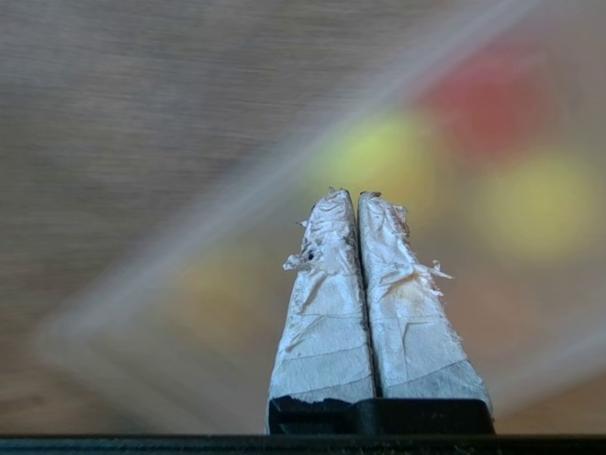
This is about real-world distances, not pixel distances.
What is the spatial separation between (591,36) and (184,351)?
0.333m

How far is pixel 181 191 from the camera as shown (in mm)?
265

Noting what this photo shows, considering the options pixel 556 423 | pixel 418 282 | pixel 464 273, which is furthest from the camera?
pixel 556 423

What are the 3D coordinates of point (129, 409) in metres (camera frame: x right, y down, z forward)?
(-0.144, 0.152, 0.344)

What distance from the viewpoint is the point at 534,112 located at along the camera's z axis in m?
0.226

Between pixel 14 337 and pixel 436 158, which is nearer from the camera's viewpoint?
pixel 436 158

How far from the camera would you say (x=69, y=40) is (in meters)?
0.235

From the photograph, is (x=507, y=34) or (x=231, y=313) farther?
(x=231, y=313)

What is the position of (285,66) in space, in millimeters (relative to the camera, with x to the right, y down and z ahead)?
(-10, -91, 231)

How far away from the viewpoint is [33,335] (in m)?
0.319

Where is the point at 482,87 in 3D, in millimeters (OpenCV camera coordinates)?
(101, -78, 223)

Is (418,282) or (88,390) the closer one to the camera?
(418,282)

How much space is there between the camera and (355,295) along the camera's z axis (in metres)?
0.091

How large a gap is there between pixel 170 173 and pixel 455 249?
0.191 metres

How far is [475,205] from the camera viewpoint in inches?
9.92

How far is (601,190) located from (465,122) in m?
0.099

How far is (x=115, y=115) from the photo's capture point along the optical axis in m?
0.249

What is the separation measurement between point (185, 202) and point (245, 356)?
129mm

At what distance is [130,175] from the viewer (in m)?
0.263

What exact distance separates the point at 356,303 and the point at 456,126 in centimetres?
18.0

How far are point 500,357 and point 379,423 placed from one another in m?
0.281

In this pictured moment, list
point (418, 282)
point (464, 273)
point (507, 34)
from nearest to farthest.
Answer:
point (418, 282)
point (507, 34)
point (464, 273)

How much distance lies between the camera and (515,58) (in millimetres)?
216
